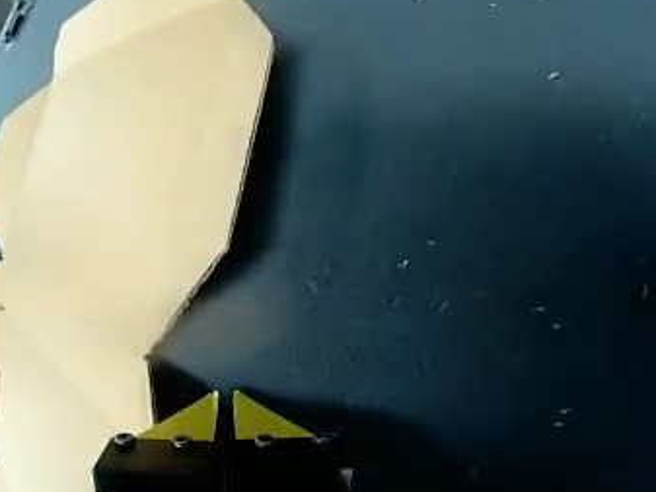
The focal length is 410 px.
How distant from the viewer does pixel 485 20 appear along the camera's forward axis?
3.38 inches

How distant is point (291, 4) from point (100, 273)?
0.419ft

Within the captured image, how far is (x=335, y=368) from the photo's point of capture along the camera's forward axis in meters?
0.093

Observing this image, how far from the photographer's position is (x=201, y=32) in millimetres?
139

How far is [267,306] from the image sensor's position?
10.6cm

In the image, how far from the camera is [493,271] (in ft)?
0.261

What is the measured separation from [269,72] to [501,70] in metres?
0.070

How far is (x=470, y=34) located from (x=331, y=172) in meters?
0.051

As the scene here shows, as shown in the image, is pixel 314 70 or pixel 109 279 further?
pixel 109 279

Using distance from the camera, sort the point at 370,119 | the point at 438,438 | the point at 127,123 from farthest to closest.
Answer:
the point at 127,123, the point at 370,119, the point at 438,438

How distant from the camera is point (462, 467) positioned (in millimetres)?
74

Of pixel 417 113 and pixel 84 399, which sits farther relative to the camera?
pixel 84 399

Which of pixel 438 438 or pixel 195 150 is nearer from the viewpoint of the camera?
pixel 438 438

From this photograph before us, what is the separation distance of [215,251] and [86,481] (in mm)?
125

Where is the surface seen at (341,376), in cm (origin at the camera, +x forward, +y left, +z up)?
(9.2, -0.4, -3.0)

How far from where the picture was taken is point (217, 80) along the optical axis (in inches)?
5.00

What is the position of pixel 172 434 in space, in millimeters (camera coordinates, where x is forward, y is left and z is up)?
(79, 32, -42)

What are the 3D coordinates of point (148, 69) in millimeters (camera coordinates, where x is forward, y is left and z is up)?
(155, 75, 79)

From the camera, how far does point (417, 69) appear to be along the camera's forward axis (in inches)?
3.72

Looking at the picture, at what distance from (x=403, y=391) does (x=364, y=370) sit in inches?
0.42

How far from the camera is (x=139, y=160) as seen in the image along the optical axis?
0.474 ft

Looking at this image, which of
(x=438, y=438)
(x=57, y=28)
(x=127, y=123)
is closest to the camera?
(x=438, y=438)

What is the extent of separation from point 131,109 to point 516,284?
0.160 m
